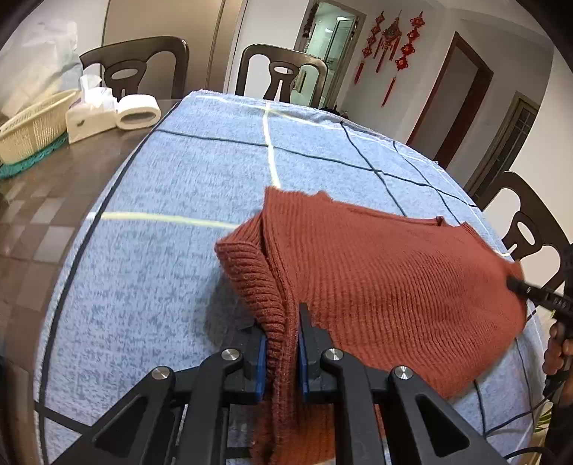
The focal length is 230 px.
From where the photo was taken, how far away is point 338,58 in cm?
276.4

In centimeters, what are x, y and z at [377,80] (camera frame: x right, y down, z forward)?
(114.6, -193.4, 226.1)

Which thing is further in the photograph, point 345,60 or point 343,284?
point 345,60

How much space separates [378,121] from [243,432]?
2895mm

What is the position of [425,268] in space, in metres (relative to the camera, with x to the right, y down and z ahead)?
(0.114, 0.028, 0.163)

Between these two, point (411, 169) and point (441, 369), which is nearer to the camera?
point (441, 369)

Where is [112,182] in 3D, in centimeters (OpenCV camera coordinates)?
(-16.8, -5.3, 17.3)

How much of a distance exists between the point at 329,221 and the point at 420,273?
0.286 feet

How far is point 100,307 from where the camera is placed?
100 millimetres

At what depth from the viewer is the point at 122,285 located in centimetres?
11.5

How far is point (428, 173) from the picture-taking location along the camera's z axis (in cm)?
46.2

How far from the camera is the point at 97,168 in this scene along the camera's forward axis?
20.7 cm

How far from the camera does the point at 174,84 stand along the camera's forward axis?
51.6cm

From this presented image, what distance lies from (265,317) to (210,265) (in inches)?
2.65

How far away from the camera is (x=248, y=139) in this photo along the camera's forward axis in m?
0.299

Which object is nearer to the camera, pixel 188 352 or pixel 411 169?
pixel 188 352

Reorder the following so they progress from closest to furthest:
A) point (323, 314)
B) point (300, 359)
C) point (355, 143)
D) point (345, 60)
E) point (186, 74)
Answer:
point (300, 359) → point (323, 314) → point (355, 143) → point (186, 74) → point (345, 60)

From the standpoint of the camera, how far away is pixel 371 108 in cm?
243.4

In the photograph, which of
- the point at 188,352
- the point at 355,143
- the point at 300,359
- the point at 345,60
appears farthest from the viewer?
the point at 345,60

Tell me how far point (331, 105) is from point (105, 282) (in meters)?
3.781

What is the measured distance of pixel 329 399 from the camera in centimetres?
6.1

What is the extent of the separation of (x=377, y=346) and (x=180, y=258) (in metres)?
0.141

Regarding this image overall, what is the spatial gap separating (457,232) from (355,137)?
281 millimetres
